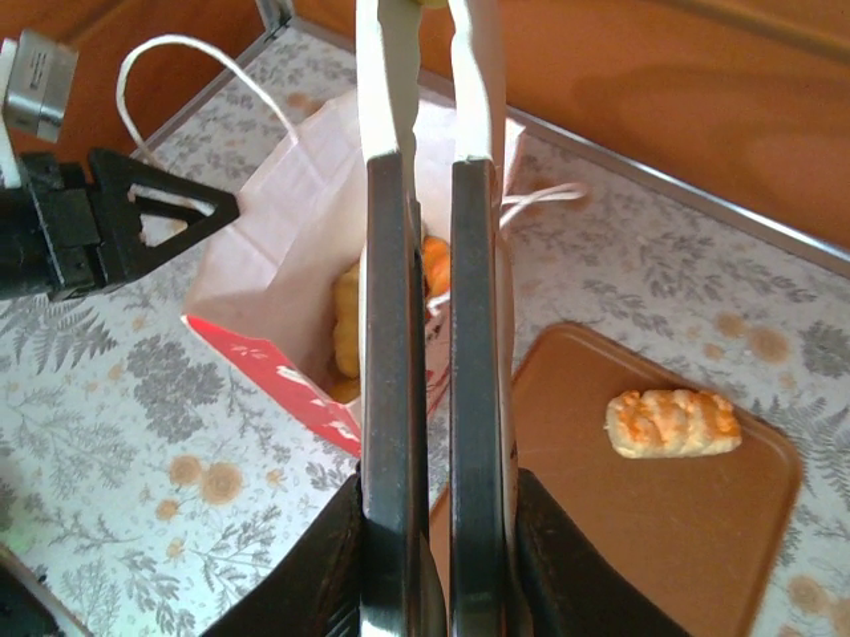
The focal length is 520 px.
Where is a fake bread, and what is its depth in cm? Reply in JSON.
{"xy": [662, 424], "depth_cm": 45.5}
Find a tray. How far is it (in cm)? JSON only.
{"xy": [692, 530], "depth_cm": 45.5}
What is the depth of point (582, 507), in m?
0.468
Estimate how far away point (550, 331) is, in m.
0.541
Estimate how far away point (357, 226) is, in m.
0.433
